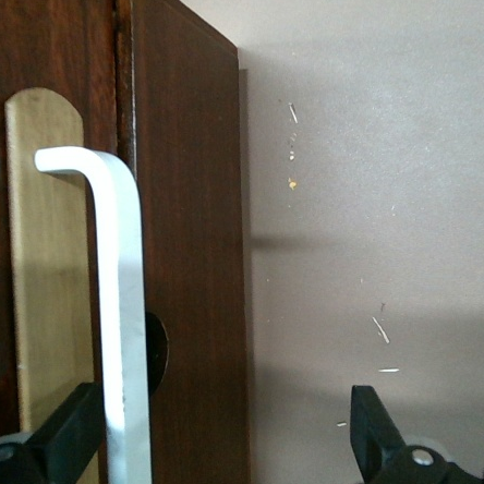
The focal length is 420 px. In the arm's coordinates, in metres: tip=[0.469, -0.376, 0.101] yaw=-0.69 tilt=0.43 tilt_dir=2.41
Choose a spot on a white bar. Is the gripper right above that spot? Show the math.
White bar: at (120, 328)
Spot straight below the gripper: (311, 321)
Gap right in the picture ≈ -0.012 m
Gap up in the picture ≈ 0.037 m
Picture right, in the arm's axes = (cos(yaw), sin(yaw)) = (cos(-0.69), sin(-0.69)) = (0.771, -0.637)
Picture up, in the arm's axes = (-sin(yaw), cos(yaw)) = (0.637, 0.771)
Move = gap right × picture right + gap up × picture up = -0.012 × (0.771, -0.637) + 0.037 × (0.637, 0.771) = (0.014, 0.036) m
New position = tip + move = (0.469, -0.376) + (0.014, 0.036) = (0.483, -0.340) m
Length of the move = √(0.014² + 0.036²) = 0.039 m
Lined up (within 0.02 m)? 0.039 ≥ 0.02, so no
